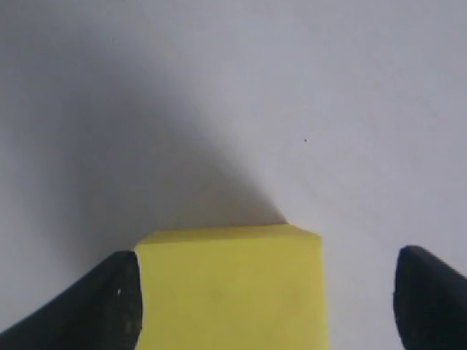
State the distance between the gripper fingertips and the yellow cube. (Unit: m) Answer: About 0.025m.
